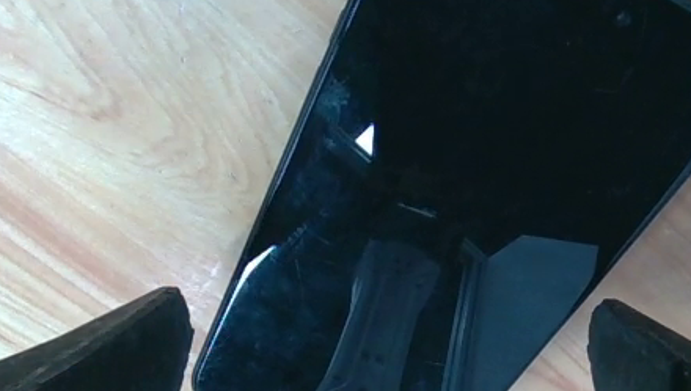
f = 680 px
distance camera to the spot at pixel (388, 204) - 5.6 inches.
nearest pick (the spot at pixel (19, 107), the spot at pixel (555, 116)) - The spot at pixel (555, 116).
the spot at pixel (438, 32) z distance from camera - 4.8 inches.
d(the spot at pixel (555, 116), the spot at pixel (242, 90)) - 2.5 inches.
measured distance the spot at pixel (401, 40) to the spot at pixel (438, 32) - 0.3 inches.
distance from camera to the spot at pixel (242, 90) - 5.7 inches.
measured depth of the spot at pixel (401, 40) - 4.9 inches.
